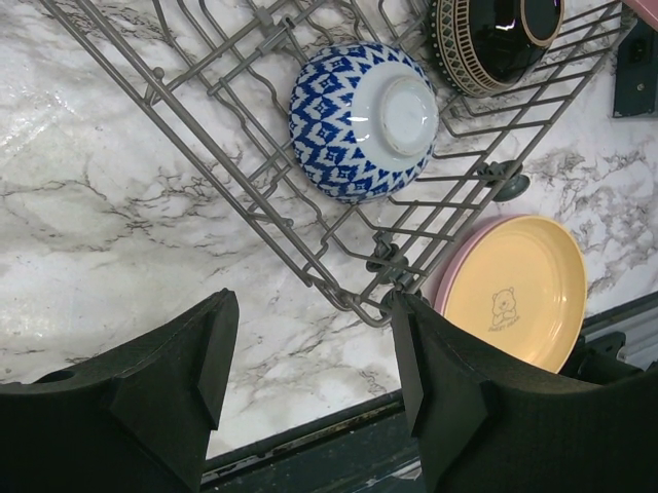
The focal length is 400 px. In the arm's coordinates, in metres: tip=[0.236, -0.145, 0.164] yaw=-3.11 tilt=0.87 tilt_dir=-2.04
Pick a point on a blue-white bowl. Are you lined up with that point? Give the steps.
Blue-white bowl: at (364, 113)
Where the gripper would land if lowered straight down: (215, 252)
Error right in the image: about 0.078 m
Error up in the image: about 0.089 m
Image right, in the arm's axes = (cos(yaw), sin(yaw)) = (cos(-3.11), sin(-3.11)) = (-1.000, -0.032)
Image up, in the arm's axes = (-sin(yaw), cos(yaw)) = (0.032, -1.000)
Move = error right * image right + error up * image up = 0.078 * (-1.000, -0.032) + 0.089 * (0.032, -1.000) = (-0.075, -0.091) m
New position = tip + move = (0.236, -0.145) + (-0.075, -0.091) = (0.161, -0.236) m
Length of the move = sqrt((-0.075)^2 + (-0.091)^2) = 0.118 m
Lined up (within 0.02 m)? 0.118 >= 0.02, so no
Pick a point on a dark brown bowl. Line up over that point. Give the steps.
Dark brown bowl: at (487, 41)
Where the gripper would land if lowered straight down: (215, 252)
Error right in the image: about 0.189 m
Error up in the image: about 0.152 m
Image right, in the arm's axes = (cos(yaw), sin(yaw)) = (cos(-3.11), sin(-3.11)) = (-1.000, -0.032)
Image up, in the arm's axes = (-sin(yaw), cos(yaw)) = (0.032, -1.000)
Move = error right * image right + error up * image up = 0.189 * (-1.000, -0.032) + 0.152 * (0.032, -1.000) = (-0.184, -0.158) m
New position = tip + move = (0.236, -0.145) + (-0.184, -0.158) = (0.052, -0.303) m
Length of the move = sqrt((-0.184)^2 + (-0.158)^2) = 0.243 m
Lined up before the move (within 0.02 m)? 0.243 >= 0.02, so no
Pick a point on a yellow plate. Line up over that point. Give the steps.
Yellow plate: at (517, 295)
Where the gripper would land if lowered straight down: (215, 252)
Error right in the image: about 0.310 m
Error up in the image: about -0.066 m
Image right, in the arm's axes = (cos(yaw), sin(yaw)) = (cos(-3.11), sin(-3.11)) = (-1.000, -0.032)
Image up, in the arm's axes = (-sin(yaw), cos(yaw)) = (0.032, -1.000)
Move = error right * image right + error up * image up = 0.310 * (-1.000, -0.032) + (-0.066) * (0.032, -1.000) = (-0.312, 0.056) m
New position = tip + move = (0.236, -0.145) + (-0.312, 0.056) = (-0.076, -0.089) m
Length of the move = sqrt((-0.312)^2 + 0.056^2) = 0.317 m
Lined up before the move (within 0.02 m)? 0.317 >= 0.02, so no
